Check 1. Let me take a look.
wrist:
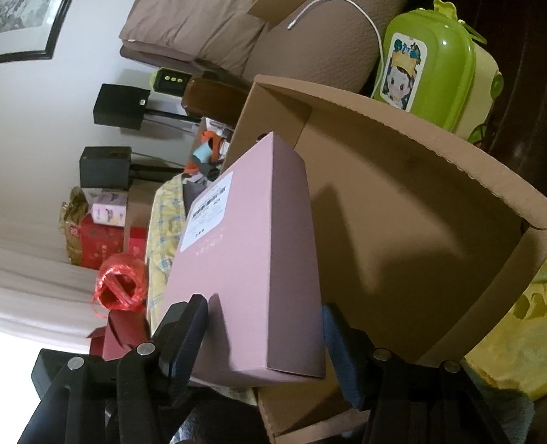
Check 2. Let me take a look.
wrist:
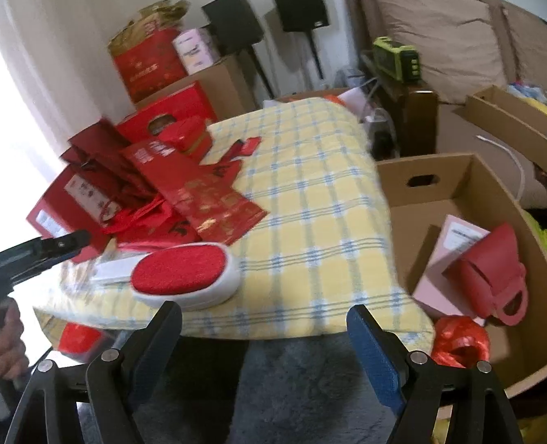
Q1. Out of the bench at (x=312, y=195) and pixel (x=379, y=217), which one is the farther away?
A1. bench at (x=312, y=195)

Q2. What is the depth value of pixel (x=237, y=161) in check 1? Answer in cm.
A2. 20.8

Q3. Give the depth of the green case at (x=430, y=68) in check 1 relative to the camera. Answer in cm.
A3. 28.1

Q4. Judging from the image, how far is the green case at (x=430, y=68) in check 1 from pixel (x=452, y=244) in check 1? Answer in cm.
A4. 29.8

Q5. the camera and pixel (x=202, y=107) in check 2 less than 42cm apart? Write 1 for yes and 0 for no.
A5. 0

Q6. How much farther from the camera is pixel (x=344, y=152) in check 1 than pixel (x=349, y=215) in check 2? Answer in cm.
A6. 9.3

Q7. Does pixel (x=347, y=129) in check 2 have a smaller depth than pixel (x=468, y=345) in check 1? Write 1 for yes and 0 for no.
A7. 0

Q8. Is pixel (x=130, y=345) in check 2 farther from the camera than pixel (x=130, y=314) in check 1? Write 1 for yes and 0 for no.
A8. 0

